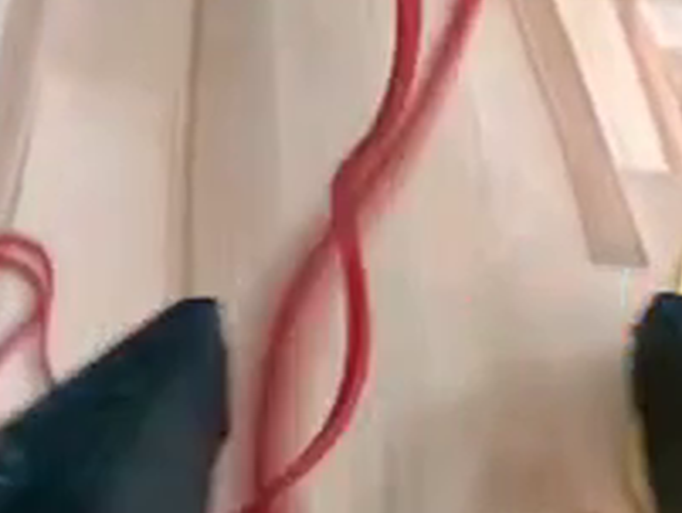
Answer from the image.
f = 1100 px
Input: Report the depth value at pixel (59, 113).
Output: roughly 0.38 metres
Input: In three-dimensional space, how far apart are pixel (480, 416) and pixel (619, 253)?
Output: roughly 0.10 metres
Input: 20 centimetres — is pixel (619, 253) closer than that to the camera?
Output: no
